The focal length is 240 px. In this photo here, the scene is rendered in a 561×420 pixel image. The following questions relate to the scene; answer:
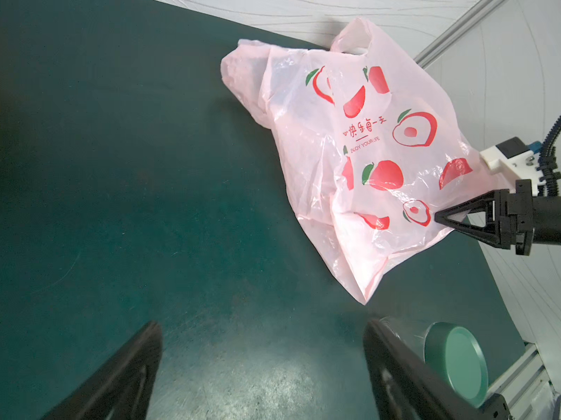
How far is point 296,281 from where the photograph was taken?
13.69 inches

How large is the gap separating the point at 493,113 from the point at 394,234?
493 mm

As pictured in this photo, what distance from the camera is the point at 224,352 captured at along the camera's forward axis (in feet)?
0.91

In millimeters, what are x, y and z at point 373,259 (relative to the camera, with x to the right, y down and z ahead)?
(137, 68, 363)

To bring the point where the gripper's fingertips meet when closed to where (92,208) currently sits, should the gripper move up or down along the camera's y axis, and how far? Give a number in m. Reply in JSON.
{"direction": "up", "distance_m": 0.050}

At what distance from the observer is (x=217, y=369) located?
267mm

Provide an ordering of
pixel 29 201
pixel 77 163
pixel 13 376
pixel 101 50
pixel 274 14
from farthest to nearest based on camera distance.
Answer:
pixel 274 14
pixel 101 50
pixel 77 163
pixel 29 201
pixel 13 376

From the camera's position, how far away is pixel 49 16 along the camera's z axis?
281mm

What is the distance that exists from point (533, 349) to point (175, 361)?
784mm

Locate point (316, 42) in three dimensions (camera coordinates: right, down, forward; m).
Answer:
(0.080, -0.363, 0.546)

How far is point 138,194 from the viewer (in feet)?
0.91

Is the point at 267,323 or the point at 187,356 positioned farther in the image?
the point at 267,323

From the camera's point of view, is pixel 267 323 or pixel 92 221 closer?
pixel 92 221

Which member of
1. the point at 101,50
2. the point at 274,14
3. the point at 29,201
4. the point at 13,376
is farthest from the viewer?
the point at 274,14

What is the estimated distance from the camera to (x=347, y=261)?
0.34 metres

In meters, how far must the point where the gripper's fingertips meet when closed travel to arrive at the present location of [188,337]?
0.21

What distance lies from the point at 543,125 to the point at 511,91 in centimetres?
10.0

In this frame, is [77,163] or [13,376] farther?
[77,163]

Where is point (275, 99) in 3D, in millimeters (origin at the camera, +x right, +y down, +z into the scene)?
(-7, -132, 300)

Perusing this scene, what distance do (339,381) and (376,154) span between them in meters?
0.33

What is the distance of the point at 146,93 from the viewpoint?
1.034ft

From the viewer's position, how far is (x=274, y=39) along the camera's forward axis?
47.8 cm

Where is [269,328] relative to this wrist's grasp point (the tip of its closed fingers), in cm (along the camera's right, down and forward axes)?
(-0.8, 9.5, 21.4)

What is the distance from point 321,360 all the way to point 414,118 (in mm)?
378

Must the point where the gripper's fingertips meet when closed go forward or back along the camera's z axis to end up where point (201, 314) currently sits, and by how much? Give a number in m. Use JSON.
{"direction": "forward", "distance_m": 0.180}

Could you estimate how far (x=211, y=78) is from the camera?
14.79 inches

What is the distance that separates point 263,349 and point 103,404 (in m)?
0.27
